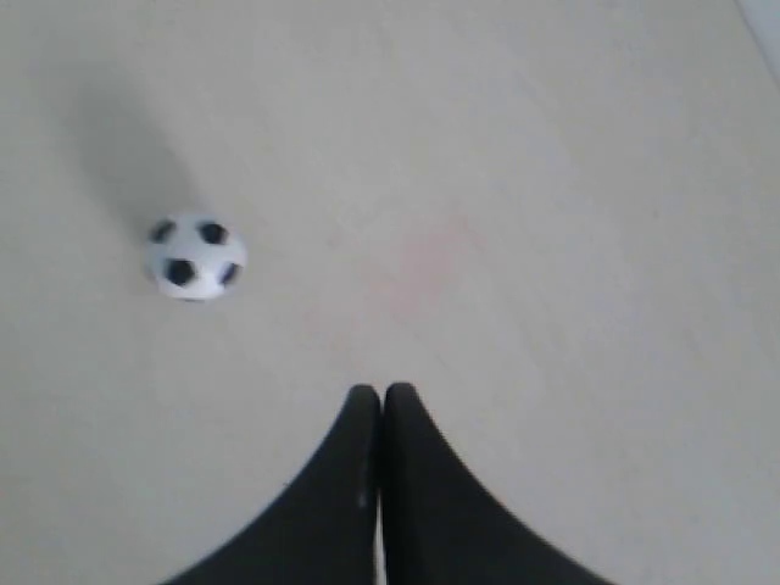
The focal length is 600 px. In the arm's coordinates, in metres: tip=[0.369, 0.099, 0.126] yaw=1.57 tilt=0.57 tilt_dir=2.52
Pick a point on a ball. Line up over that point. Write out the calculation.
Ball: pixel (196, 252)
Going straight down, the gripper lands at: (264, 373)
Error right in the image ≈ -0.031 m
Error up in the image ≈ 0.045 m
Image right, in the arm's axes = (cos(yaw), sin(yaw)) = (cos(1.57), sin(1.57)) = (0.001, 1.000)
Image up, in the arm's axes = (-sin(yaw), cos(yaw)) = (-1.000, 0.001)
Move = error right × image right + error up × image up = -0.031 × (0.001, 1.000) + 0.045 × (-1.000, 0.001) = (-0.045, -0.031) m
Target = tip + move = (0.369, 0.099) + (-0.045, -0.031) = (0.324, 0.068) m
Distance to move = √((-0.045)² + (-0.031)²) = 0.055 m
Lined up before moving (within 0.02 m)? 0.055 ≥ 0.02, so no
